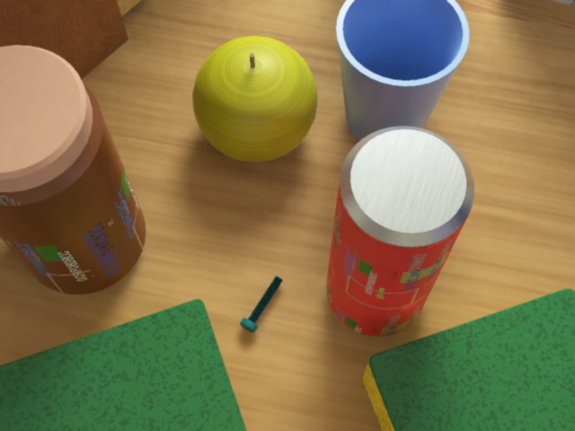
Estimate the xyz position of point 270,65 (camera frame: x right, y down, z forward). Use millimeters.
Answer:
(-9, -78, 420)

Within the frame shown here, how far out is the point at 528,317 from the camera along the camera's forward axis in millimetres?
388

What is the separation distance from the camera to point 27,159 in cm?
31.2

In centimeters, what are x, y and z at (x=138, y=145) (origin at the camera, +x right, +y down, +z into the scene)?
(-8.7, -4.1, 47.3)

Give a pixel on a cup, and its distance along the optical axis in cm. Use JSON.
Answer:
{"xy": [400, 55], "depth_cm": 46.2}

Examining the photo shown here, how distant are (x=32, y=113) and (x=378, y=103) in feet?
0.577

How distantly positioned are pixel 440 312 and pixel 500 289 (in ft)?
0.118

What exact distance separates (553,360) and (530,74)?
7.58 inches

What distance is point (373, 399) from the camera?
401 mm

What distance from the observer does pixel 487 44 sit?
0.502 m

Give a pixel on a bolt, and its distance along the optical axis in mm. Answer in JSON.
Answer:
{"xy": [260, 306], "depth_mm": 425}

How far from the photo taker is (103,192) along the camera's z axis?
1.174 ft

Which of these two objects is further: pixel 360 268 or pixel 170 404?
pixel 170 404

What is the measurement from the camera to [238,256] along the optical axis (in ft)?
1.457

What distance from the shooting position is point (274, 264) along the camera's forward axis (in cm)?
44.2

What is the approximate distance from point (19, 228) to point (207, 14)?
221 mm

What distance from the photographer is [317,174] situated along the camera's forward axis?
1.525 feet

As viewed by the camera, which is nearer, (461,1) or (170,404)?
(170,404)

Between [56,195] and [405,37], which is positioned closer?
[56,195]
